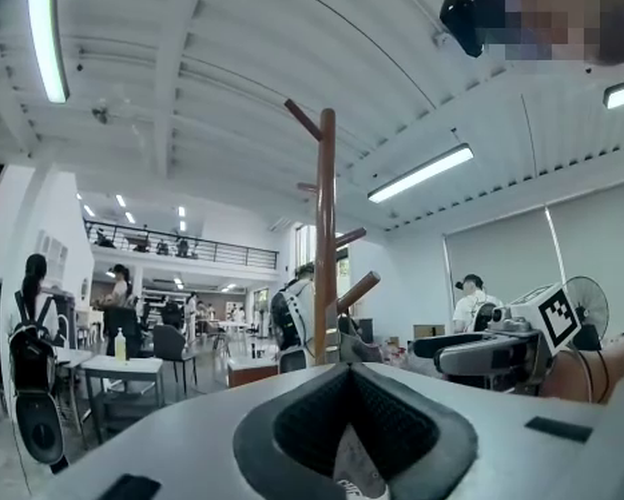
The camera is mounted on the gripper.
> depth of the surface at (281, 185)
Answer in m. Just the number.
2.65
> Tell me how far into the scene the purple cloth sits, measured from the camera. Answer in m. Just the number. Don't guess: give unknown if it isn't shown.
unknown
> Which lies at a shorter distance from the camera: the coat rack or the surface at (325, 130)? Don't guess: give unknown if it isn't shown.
coat rack
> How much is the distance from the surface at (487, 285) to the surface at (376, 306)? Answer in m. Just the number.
2.19
